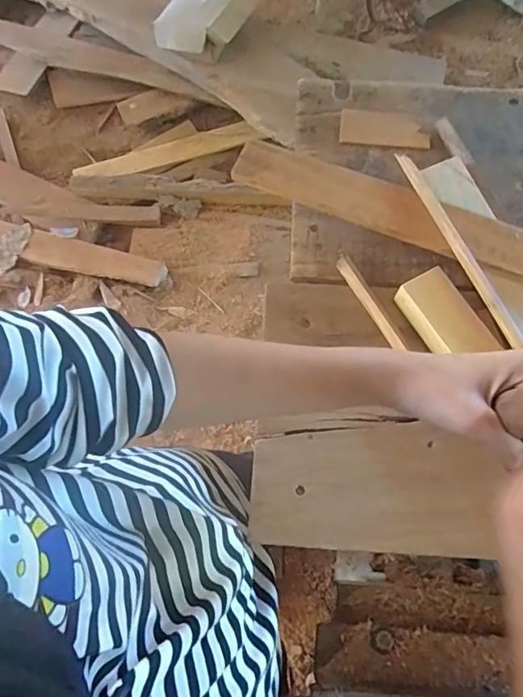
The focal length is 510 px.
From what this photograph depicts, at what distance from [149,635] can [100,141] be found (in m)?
1.674

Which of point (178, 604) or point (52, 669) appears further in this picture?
point (178, 604)

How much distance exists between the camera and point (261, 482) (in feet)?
1.514

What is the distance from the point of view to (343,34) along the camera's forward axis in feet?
5.536

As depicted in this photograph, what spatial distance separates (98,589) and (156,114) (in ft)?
5.563

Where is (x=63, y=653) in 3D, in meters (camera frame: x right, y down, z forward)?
(-0.082, 0.126, 0.210)

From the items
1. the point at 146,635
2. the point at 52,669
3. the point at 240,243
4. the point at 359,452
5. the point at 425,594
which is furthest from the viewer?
the point at 240,243

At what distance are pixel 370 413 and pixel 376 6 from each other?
6.151 feet

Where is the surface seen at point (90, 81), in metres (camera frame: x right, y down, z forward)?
(-0.563, -0.883, 1.670)

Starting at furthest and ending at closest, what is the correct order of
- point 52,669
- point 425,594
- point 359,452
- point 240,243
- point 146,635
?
point 240,243, point 425,594, point 359,452, point 146,635, point 52,669

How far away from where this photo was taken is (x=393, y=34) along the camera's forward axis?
1805mm

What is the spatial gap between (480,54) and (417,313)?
180.7 centimetres

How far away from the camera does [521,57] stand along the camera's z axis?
1837mm

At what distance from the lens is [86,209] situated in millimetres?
1512

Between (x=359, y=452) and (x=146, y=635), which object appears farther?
(x=359, y=452)

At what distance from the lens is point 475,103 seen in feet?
2.033

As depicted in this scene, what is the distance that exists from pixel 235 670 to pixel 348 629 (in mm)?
202

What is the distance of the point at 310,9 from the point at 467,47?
1.919ft

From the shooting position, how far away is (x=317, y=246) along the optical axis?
549mm

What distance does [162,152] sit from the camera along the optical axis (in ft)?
5.338

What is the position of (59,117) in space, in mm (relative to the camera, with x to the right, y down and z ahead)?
(-682, -780, 1707)

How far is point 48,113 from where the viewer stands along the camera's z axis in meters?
1.712

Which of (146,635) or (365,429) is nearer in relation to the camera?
(146,635)
